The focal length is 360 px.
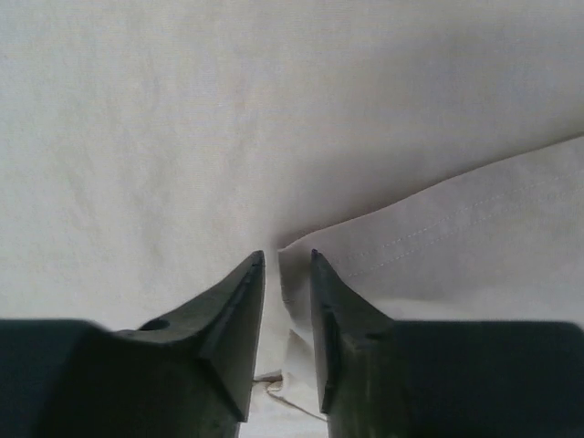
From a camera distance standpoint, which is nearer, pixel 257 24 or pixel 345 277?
pixel 257 24

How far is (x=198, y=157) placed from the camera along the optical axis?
0.152 meters

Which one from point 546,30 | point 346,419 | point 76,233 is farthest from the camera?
point 76,233

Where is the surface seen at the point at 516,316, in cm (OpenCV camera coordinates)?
(10.4, 4.8, 17.1)

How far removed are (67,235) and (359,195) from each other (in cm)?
13.6

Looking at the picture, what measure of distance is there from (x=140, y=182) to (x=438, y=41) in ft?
0.440

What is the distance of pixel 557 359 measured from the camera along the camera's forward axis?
32 mm

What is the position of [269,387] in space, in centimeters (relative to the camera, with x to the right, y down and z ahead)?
(-1.6, 9.3, 19.5)

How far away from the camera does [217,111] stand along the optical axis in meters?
0.146

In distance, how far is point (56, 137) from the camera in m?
0.151

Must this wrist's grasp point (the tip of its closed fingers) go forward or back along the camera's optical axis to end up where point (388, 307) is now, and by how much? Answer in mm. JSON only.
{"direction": "forward", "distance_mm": 19}

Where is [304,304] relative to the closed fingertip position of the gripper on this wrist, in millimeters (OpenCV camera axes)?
(8, 23, 20)

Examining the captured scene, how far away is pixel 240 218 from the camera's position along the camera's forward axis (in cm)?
16.1

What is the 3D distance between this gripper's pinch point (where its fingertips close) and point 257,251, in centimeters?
1.9

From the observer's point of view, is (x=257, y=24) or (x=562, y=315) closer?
(x=257, y=24)

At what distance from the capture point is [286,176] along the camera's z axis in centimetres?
15.4

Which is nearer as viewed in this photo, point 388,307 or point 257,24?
point 257,24

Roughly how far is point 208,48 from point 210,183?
0.177 ft

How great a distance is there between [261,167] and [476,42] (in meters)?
0.096

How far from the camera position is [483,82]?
0.456ft

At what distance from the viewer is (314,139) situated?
0.148 metres

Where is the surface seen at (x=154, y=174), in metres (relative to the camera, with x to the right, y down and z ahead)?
(-0.063, -0.018, 0.155)

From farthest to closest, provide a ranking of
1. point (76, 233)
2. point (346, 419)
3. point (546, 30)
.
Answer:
point (76, 233) → point (546, 30) → point (346, 419)

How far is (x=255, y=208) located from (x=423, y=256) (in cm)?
7.8

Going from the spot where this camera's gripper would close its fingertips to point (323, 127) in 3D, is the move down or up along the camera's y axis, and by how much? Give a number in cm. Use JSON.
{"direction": "up", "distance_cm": 5.5}

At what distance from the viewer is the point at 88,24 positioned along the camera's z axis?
0.136 m

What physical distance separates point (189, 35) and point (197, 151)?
0.147 ft
